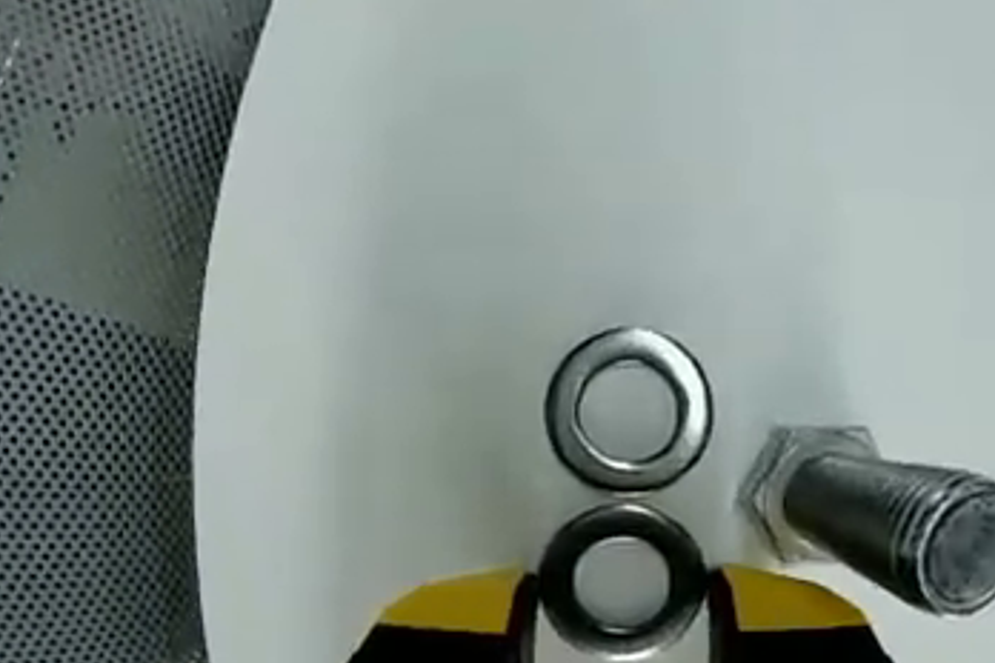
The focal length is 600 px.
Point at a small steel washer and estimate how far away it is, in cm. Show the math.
Location: (656, 352)
Endpoints: (547, 410), (710, 410)
Size in the image = 710 - 547 = 163 px
True size ≈ 3.6 cm
Depth = focal length × true size / size in the image = 600 × 3.6 / 163 = 13.3 cm
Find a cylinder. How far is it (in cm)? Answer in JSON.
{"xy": [930, 532], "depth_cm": 6.1}
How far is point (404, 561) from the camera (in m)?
0.127
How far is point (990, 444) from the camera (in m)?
0.125
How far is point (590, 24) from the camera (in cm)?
14.9
